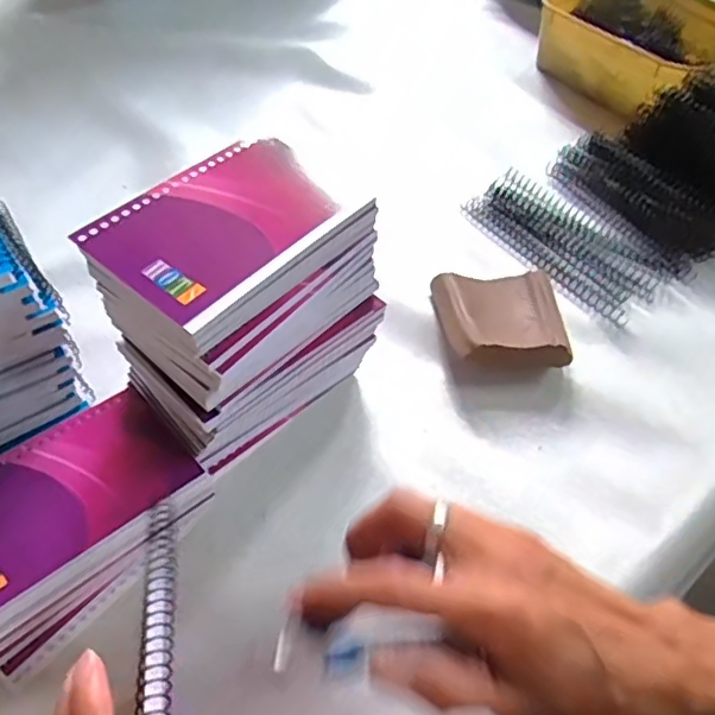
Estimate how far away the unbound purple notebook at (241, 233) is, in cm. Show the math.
Edges: (70, 239), (376, 204)
Physical span ≈ 15.4 cm
Apparent span = √((376 - 70)² + (239 - 204)²) = 308 px
Focal length ≈ 680 px
Distance from the camera = focal length × physical span / apparent span = 680 × 15.4 / 308 = 34.0 cm
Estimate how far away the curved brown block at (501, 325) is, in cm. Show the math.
Edges: (437, 319), (563, 320)
Physical span ≈ 8.8 cm
Apparent span = √((563 - 437)² + (320 - 319)²) = 126 px
Distance from the camera = focal length × physical span / apparent span = 680 × 8.8 / 126 = 47.5 cm
